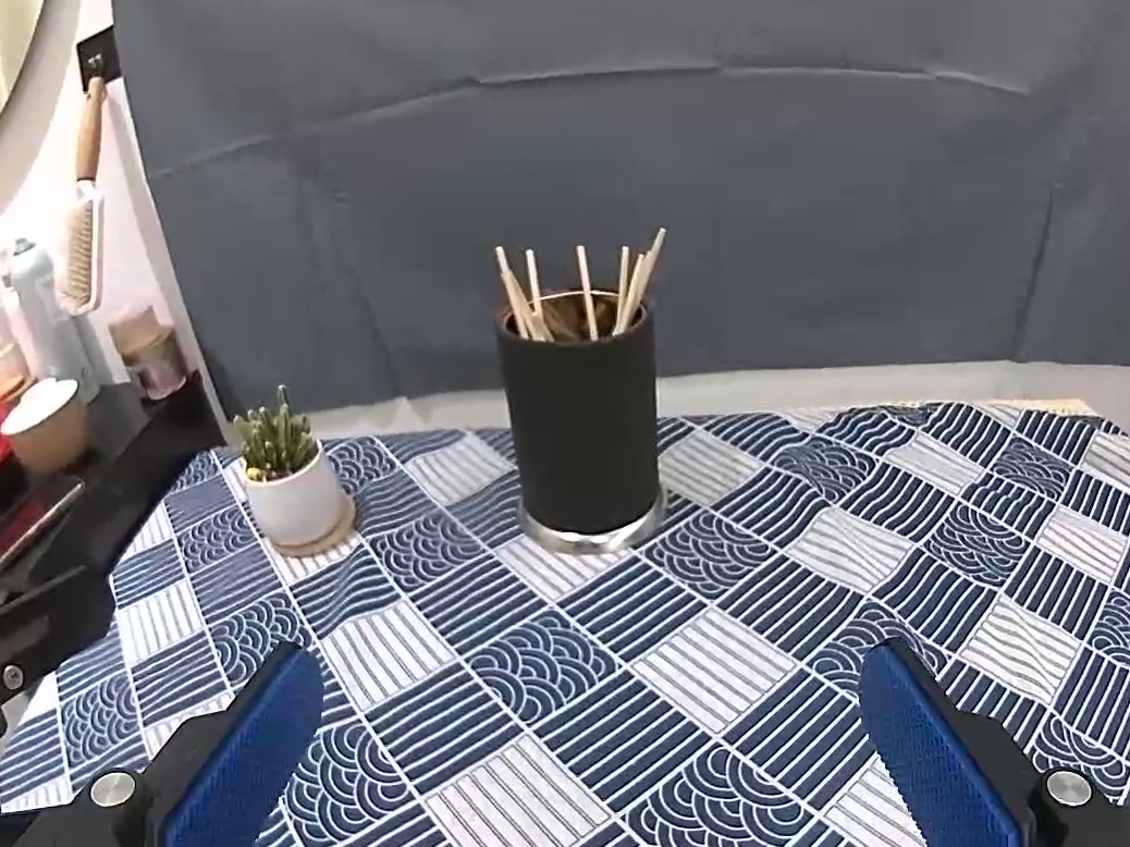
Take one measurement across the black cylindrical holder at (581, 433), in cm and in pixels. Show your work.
Physical size ≈ 9.9 cm
Opposite edges: (512, 433), (656, 426)
Size in the image = √((656 − 512)² + (433 − 426)²) = 144 px
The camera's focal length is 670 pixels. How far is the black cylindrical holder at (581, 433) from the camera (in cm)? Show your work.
Depth = focal length × physical size / size in the image = 670 × 9.9 / 144 = 46.1 cm
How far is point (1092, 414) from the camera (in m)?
0.551
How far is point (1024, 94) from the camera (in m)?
0.475
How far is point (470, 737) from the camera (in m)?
0.361
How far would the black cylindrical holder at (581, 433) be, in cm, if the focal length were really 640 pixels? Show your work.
Depth = focal length × physical size / size in the image = 640 × 9.9 / 144 = 44.0 cm
